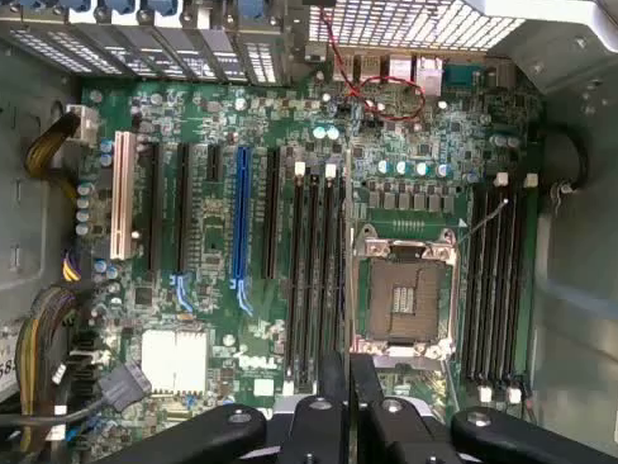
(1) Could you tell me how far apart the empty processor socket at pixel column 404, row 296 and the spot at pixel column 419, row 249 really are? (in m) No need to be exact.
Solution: Between the empty processor socket at pixel column 404, row 296 and the spot at pixel column 419, row 249, the distance is 0.03 metres.
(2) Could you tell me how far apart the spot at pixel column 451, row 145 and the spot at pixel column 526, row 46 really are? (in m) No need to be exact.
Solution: Between the spot at pixel column 451, row 145 and the spot at pixel column 526, row 46, the distance is 0.09 metres.
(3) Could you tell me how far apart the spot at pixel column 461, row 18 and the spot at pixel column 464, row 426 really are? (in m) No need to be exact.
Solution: Between the spot at pixel column 461, row 18 and the spot at pixel column 464, row 426, the distance is 0.21 metres.
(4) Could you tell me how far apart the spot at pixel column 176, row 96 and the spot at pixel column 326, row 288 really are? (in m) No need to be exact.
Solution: Between the spot at pixel column 176, row 96 and the spot at pixel column 326, row 288, the distance is 0.17 metres.
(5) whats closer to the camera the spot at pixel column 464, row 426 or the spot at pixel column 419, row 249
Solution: Measured from the camera, the closer of the spot at pixel column 464, row 426 and the spot at pixel column 419, row 249 is the spot at pixel column 464, row 426.
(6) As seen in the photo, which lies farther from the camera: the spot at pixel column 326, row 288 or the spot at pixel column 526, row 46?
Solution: Out of the spot at pixel column 326, row 288 and the spot at pixel column 526, row 46, the one further from the camera is the spot at pixel column 326, row 288.
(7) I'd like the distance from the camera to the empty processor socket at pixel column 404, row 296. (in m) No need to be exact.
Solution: Along the camera's viewing axis, the empty processor socket at pixel column 404, row 296 is 0.35 metres out.
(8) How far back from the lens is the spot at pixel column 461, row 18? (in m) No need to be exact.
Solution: The z-distance from the camera to the spot at pixel column 461, row 18 is 0.25 metres.
